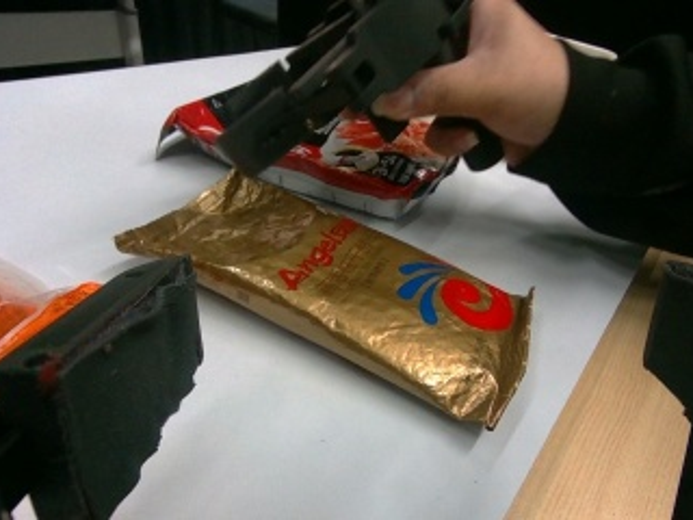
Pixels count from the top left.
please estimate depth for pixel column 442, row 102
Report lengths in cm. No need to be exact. Depth: 22 centimetres.
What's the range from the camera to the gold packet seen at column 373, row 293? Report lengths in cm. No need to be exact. It's 21 centimetres away.
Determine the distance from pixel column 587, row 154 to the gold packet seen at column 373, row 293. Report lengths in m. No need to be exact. roughly 0.14 metres
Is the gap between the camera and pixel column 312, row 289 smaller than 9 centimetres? No
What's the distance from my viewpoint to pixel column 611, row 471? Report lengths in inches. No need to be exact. It's roughly 8 inches from the lens.
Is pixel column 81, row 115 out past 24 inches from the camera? No
